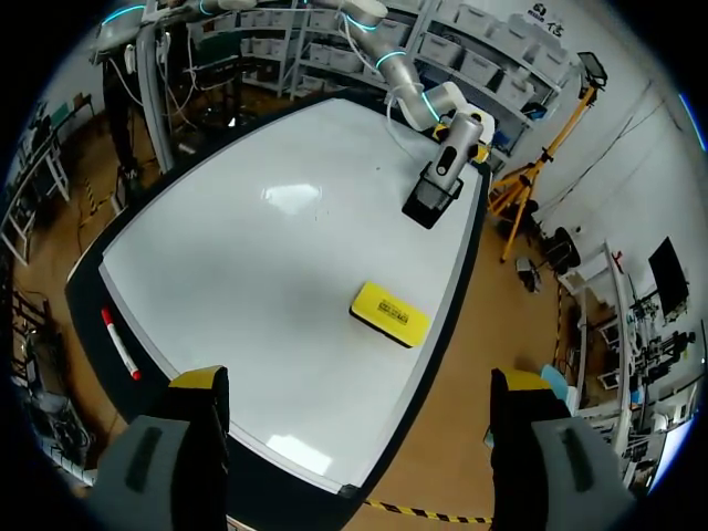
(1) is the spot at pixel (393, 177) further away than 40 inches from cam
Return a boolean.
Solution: false
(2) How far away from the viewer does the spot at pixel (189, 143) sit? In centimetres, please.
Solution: 100.0 centimetres
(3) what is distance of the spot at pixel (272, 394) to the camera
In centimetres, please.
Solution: 24.8 centimetres
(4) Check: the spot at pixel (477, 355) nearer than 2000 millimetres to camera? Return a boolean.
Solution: true
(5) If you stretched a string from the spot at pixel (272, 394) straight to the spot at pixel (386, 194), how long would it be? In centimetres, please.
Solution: 41.8 centimetres
